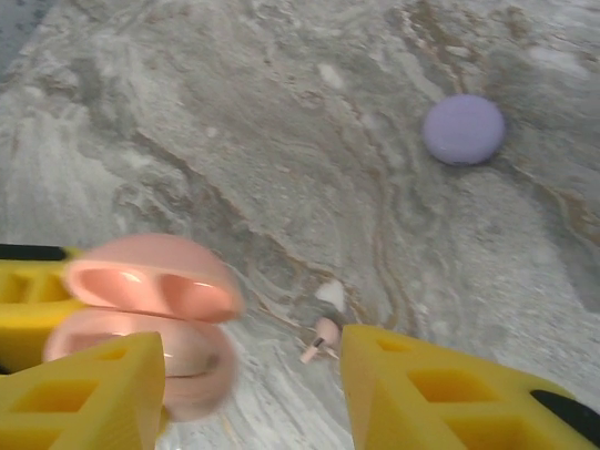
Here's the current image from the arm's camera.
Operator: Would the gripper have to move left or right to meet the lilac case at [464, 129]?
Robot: Easy: right.
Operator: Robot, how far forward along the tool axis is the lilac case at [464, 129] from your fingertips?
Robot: 7.8 inches along the approach axis.
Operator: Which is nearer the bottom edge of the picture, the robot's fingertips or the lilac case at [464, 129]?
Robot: The robot's fingertips are closer to the bottom edge than the lilac case at [464, 129].
